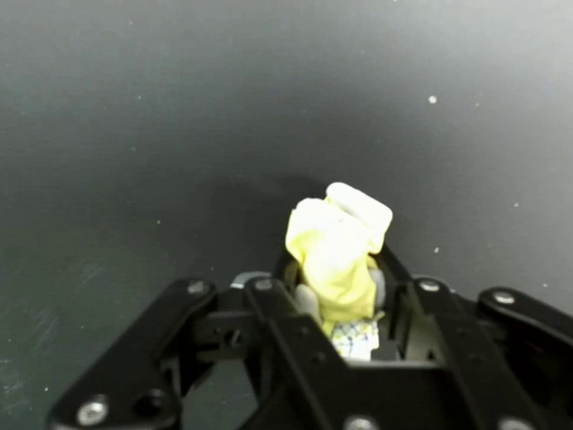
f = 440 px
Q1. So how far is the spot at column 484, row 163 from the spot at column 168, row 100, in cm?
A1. 12 centimetres

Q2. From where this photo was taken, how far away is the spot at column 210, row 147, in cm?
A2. 16 centimetres

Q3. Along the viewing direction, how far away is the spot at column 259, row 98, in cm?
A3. 16 centimetres

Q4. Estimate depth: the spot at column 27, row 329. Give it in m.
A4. 0.18 metres

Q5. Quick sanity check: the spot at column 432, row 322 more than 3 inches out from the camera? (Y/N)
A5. Y

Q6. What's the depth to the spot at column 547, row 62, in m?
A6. 0.16 metres

